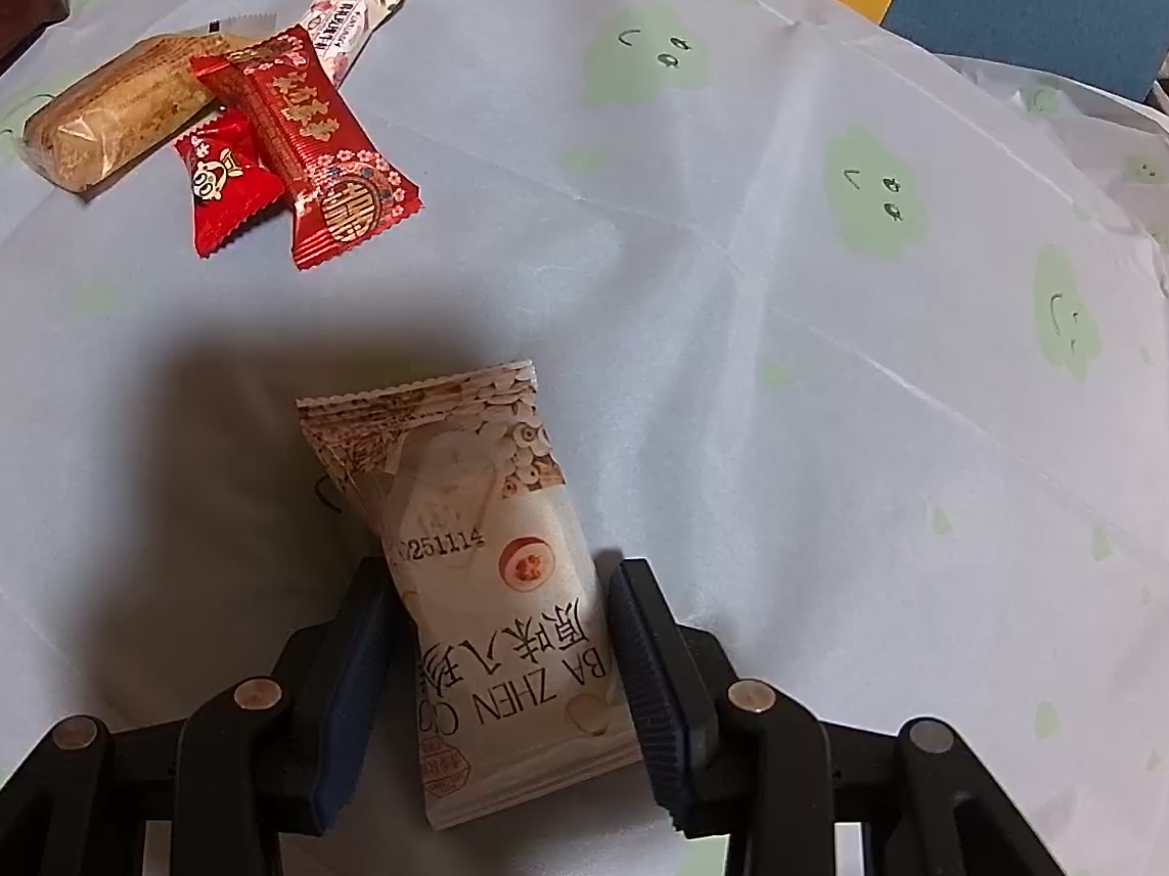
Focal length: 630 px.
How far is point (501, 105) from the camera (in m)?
0.175
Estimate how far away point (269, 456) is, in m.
0.126
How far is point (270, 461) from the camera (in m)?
0.126
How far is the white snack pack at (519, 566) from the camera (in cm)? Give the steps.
Real span ≈ 3.6 cm
Opposite edges: (405, 603), (586, 545)
Apparent span = √((586 − 405)² + (603 − 545)²) = 190 px
Distance from the camera = focal length × real span ÷ apparent span = 630 × 3.6 ÷ 190 = 11.9 cm
